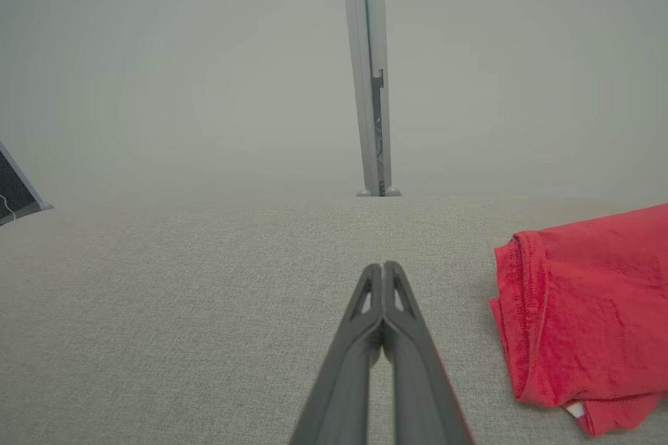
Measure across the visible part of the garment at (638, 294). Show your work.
Real size ≈ 13.2 cm
Opposite edges: (624, 213), (657, 402)
Size in the image = √((657 - 624)² + (402 - 213)²) = 192 px
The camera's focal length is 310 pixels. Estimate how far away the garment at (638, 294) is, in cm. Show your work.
Distance = focal length · real size / size in the image = 310 · 13.2 / 192 = 21.3 cm
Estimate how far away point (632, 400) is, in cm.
17.9
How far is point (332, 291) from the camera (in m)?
0.290
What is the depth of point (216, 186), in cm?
79.9
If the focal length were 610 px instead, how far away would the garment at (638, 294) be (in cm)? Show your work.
Distance = focal length · real size / size in the image = 610 · 13.2 / 192 = 41.9 cm
